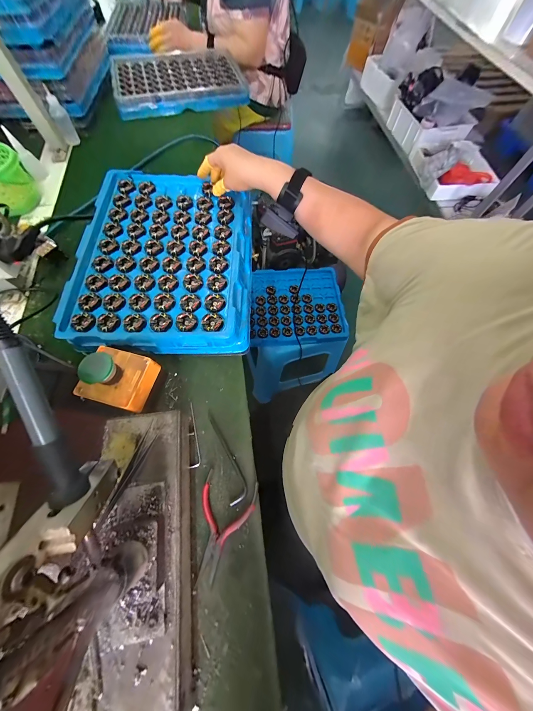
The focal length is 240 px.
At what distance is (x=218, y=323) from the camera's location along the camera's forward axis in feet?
1.15

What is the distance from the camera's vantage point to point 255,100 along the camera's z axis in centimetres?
100.1

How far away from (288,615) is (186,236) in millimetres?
1234

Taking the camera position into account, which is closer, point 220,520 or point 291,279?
point 220,520

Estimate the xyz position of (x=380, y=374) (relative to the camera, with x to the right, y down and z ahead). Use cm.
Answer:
(11.9, 2.0, 24.7)

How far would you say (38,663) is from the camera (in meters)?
0.13

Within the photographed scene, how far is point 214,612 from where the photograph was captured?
10.72 inches

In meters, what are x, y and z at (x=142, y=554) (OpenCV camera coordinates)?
(-0.115, 0.185, 0.220)

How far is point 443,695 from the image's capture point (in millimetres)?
179

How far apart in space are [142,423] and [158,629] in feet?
0.64

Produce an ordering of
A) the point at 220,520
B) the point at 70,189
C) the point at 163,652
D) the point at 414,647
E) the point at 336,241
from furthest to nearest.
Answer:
the point at 70,189
the point at 336,241
the point at 220,520
the point at 163,652
the point at 414,647

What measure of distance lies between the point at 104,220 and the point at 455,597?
66.3 cm

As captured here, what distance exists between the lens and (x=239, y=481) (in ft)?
1.06

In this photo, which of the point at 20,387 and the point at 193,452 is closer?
the point at 20,387

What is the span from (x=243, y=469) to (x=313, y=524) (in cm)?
11.3

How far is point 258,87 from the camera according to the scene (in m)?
0.97

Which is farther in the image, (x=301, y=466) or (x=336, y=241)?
(x=336, y=241)

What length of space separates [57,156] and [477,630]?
106.0cm

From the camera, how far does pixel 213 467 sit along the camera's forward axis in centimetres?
32.8

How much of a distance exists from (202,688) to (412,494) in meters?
0.30

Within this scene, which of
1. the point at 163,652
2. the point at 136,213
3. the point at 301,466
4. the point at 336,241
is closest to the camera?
the point at 163,652

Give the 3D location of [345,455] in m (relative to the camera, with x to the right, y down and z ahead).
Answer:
(0.088, 0.110, 0.261)

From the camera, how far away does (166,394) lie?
1.192 feet
